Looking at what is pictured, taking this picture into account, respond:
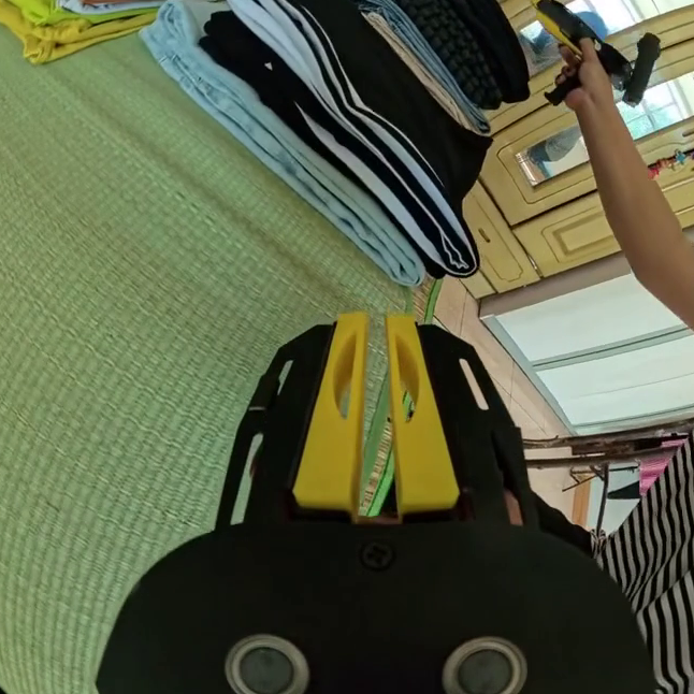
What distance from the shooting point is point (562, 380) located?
77.28 inches

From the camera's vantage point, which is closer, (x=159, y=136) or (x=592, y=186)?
(x=159, y=136)

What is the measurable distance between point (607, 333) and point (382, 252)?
1864 mm

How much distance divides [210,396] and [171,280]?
0.298 ft

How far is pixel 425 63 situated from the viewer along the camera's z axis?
1.443ft

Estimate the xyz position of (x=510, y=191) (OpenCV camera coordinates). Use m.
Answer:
(0.706, -0.674, 1.080)

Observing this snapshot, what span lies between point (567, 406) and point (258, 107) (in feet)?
9.99

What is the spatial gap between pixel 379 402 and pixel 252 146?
293mm

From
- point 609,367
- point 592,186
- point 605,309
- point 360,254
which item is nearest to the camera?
point 360,254

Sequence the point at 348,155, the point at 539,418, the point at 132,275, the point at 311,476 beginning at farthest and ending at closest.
the point at 539,418 → the point at 348,155 → the point at 132,275 → the point at 311,476

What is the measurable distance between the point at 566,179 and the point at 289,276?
1320 millimetres

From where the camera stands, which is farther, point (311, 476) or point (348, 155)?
point (348, 155)

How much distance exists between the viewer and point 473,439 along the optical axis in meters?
0.07

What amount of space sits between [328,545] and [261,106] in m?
0.33

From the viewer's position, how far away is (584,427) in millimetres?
2568

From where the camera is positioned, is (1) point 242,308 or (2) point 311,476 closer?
(2) point 311,476

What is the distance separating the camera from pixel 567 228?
1092 mm

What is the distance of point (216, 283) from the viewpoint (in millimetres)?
226

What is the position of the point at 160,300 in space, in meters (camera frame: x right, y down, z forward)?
(-0.138, -0.032, 0.198)

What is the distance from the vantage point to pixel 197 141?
229mm

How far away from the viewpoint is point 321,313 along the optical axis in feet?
0.92

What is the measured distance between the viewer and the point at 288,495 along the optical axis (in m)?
0.07

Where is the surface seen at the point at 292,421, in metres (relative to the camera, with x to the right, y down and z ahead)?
(-0.015, 0.021, 0.082)
